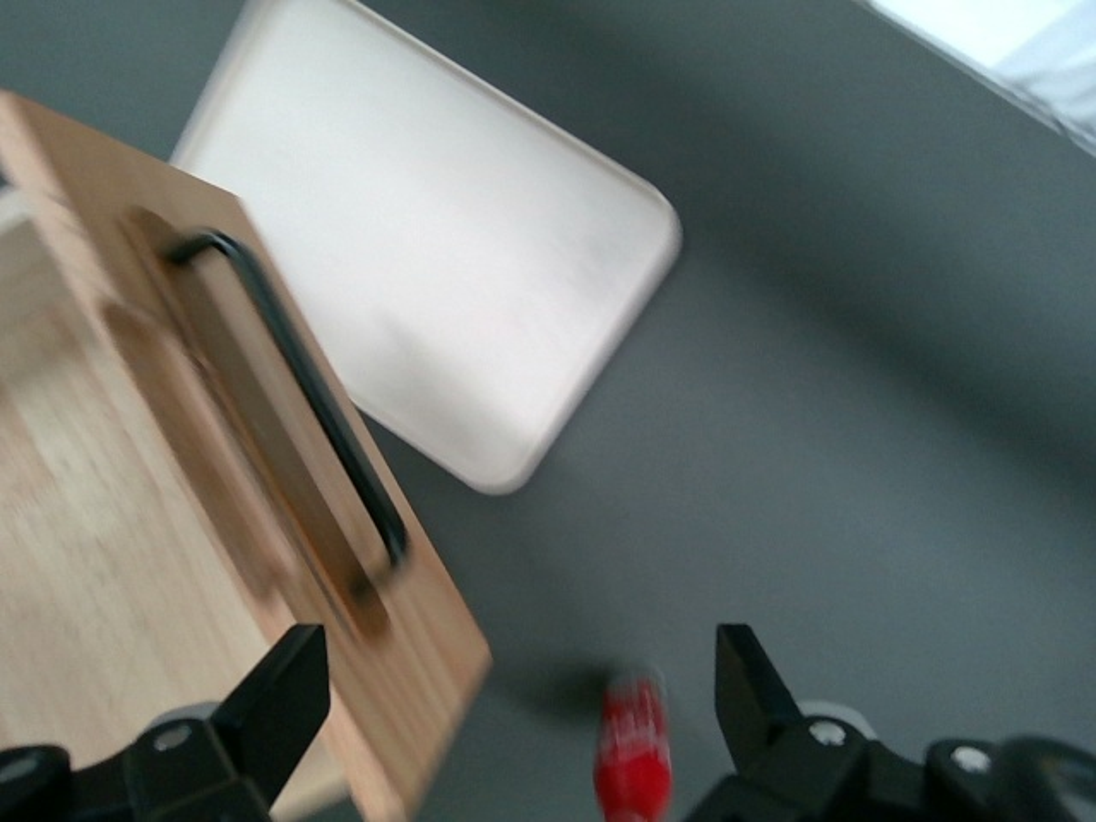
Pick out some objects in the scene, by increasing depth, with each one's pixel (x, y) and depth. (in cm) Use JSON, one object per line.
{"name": "wooden drawer box", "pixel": [173, 499], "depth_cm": 31.0}
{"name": "red marker", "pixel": [632, 768], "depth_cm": 42.5}
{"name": "white rectangular tray", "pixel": [466, 266], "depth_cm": 52.7}

